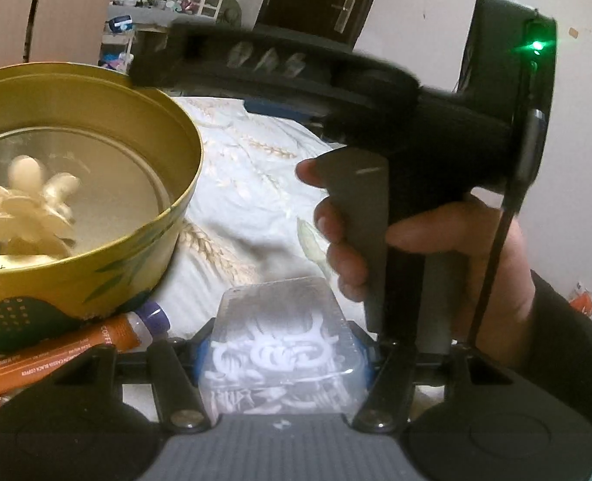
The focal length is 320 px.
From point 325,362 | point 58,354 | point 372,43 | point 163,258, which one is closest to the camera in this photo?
point 325,362

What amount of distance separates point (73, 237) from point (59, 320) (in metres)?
0.094

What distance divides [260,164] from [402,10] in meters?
1.862

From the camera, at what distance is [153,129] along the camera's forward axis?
0.954 feet

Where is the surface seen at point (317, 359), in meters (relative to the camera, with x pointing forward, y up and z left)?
(0.095, -0.037, -0.007)

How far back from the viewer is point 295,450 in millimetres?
50

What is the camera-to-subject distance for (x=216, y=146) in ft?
1.245

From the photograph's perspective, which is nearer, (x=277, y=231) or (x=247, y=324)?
(x=247, y=324)

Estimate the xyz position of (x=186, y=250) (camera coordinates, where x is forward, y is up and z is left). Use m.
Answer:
(0.256, -0.008, 0.091)

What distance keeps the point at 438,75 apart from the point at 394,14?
488 millimetres

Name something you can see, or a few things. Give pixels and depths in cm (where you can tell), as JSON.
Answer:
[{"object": "orange sachet", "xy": [42, 362], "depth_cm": 12.7}, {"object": "clip", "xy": [25, 208], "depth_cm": 14.5}, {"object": "purple-capped tube", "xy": [150, 318], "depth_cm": 18.2}, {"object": "clear plastic box", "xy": [280, 340]}, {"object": "flowered bedsheet", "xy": [250, 175], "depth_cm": 36.4}]

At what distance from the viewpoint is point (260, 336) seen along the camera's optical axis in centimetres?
10.5

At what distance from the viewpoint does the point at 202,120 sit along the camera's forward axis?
40.5 centimetres

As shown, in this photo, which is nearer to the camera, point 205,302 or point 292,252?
point 205,302

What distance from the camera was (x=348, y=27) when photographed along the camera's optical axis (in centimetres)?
176.6

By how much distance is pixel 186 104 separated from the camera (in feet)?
1.420

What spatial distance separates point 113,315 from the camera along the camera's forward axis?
0.173 m

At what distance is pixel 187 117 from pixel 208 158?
10.0 centimetres
